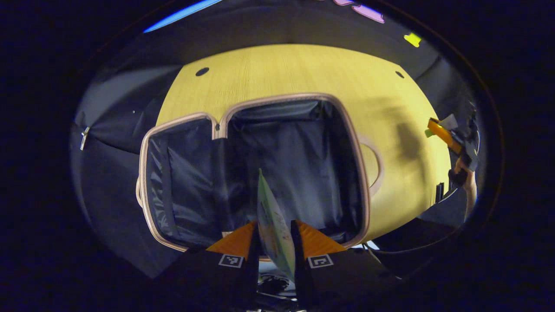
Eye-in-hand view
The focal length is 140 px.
What's the depth of point (239,243) in this frame?
[A] 60 millimetres
[B] 131 millimetres
[C] 88 millimetres
C

From where this photo was taken, how far away is point (308,98)?
[A] 348 millimetres
[B] 855 millimetres
[C] 222 millimetres
[D] 545 millimetres
C

Which has more distance from the camera: point (341,122) or point (256,259)?
[A] point (341,122)
[B] point (256,259)
A

From this vantage point, how far off is point (349,133)?
[A] 106 millimetres
[B] 203 millimetres
B

